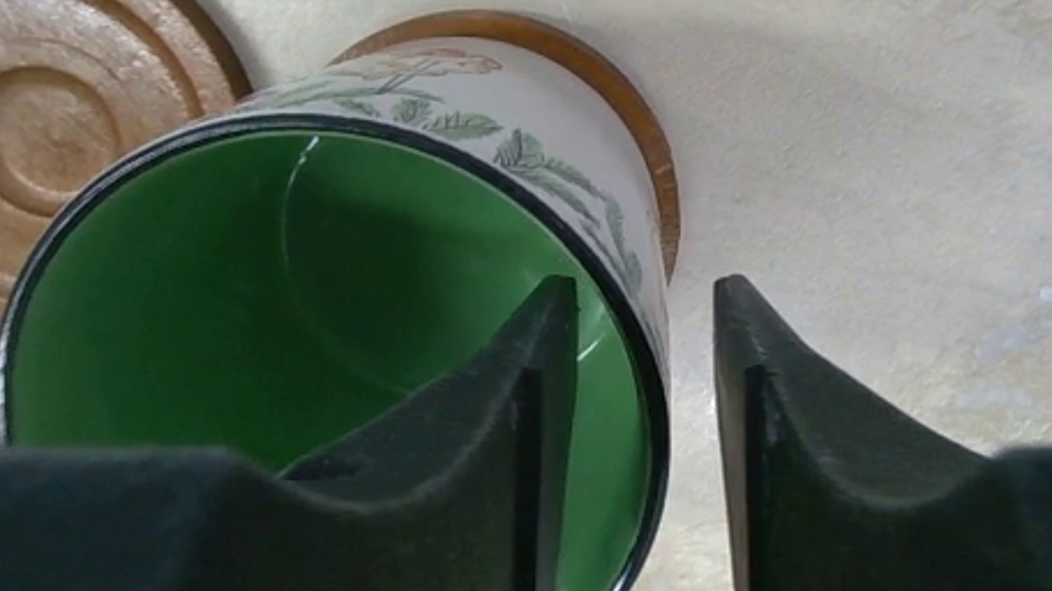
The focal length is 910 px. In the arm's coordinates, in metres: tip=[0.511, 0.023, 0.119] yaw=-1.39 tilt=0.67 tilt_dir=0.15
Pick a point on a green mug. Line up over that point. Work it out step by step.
Green mug: pixel (310, 252)
Spot straight below the gripper: (645, 293)
Gap right in the picture: about -0.081 m
Gap up in the picture: about -0.013 m, after correcting for the viewing angle (in raw pixels, the point is above the landing spot)
Picture right, in the arm's axes = (cos(yaw), sin(yaw)) = (cos(-1.39), sin(-1.39)) = (0.180, -0.984)
Picture up, in the arm's axes = (-sin(yaw), cos(yaw)) = (0.984, 0.180)
Move = gap right * picture right + gap up * picture up = -0.081 * (0.180, -0.984) + (-0.013) * (0.984, 0.180) = (-0.027, 0.077) m
Goal = tip + move = (0.511, 0.023) + (-0.027, 0.077) = (0.484, 0.100) m
Length of the move = sqrt((-0.027)^2 + 0.077^2) = 0.082 m
Lined up before moving (within 0.02 m)? 0.082 >= 0.02, so no
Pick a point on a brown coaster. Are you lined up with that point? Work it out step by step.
Brown coaster: pixel (54, 56)
Spot straight below the gripper: (645, 293)
Gap right in the picture: about -0.149 m
Gap up in the picture: about 0.033 m
Picture right, in the arm's axes = (cos(yaw), sin(yaw)) = (cos(-1.39), sin(-1.39)) = (0.180, -0.984)
Picture up, in the arm's axes = (-sin(yaw), cos(yaw)) = (0.984, 0.180)
Move = gap right * picture right + gap up * picture up = -0.149 * (0.180, -0.984) + 0.033 * (0.984, 0.180) = (0.006, 0.153) m
Goal = tip + move = (0.511, 0.023) + (0.006, 0.153) = (0.517, 0.176) m
Length of the move = sqrt(0.006^2 + 0.153^2) = 0.153 m
Lined up (within 0.02 m)? 0.153 >= 0.02, so no
